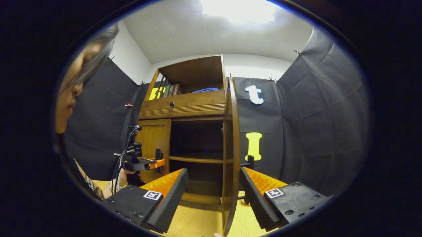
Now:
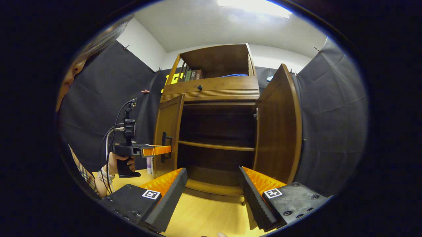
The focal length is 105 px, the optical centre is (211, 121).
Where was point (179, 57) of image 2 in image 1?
[158, 71]
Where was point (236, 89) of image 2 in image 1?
[204, 105]
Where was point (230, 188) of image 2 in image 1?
[211, 197]
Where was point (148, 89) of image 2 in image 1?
[131, 103]
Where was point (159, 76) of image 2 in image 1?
[142, 90]
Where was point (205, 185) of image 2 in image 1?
[185, 195]
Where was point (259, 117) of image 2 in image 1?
[225, 131]
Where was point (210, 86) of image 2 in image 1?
[181, 102]
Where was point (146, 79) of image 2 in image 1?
[129, 93]
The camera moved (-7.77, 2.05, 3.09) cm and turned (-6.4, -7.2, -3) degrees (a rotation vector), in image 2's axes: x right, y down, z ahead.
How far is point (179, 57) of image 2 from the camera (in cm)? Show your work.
In image 1: (158, 71)
Lens distortion: too large to triangulate
Depth ≈ 72.5 cm
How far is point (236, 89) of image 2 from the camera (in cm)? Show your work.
In image 1: (204, 105)
Lens distortion: too large to triangulate
Depth ≈ 45.6 cm
